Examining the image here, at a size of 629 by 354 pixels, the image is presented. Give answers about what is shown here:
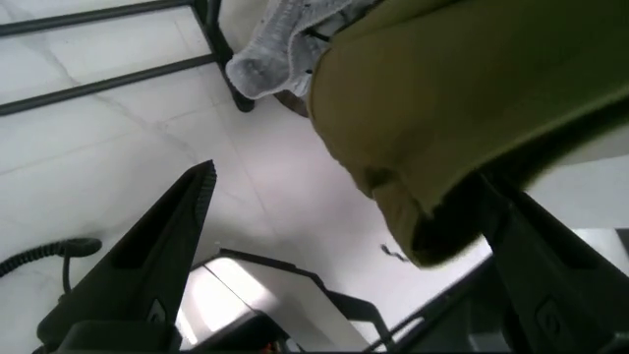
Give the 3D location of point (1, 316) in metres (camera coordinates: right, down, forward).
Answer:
(-0.521, 0.229, 0.525)

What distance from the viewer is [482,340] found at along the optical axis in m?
0.314

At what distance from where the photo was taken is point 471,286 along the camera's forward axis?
1.101ft

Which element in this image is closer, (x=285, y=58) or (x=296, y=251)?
(x=285, y=58)

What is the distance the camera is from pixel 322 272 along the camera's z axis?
757 mm

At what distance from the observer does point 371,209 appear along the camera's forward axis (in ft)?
2.743

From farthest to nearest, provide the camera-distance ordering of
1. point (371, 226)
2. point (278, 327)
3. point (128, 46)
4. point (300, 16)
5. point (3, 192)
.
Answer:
point (371, 226) → point (128, 46) → point (3, 192) → point (278, 327) → point (300, 16)

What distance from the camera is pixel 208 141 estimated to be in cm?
70.1

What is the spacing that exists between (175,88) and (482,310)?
68.4 cm

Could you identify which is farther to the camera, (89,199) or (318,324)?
(89,199)

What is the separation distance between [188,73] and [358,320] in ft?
2.019

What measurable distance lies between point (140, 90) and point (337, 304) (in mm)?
578

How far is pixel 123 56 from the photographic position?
65.7cm

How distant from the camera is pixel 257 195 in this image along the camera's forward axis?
0.725m

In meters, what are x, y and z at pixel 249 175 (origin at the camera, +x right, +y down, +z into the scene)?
(-0.147, -0.007, 0.724)

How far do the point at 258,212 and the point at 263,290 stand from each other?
28.2cm

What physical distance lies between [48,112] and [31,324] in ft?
1.245

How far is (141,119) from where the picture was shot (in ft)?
2.145

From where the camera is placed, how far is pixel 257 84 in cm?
41.6

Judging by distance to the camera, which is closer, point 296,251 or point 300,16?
point 300,16

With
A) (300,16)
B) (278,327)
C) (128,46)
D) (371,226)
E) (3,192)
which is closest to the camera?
(300,16)

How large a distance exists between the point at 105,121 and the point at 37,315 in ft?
1.202

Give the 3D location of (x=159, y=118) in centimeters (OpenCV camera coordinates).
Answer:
(-32.6, -12.7, 66.8)
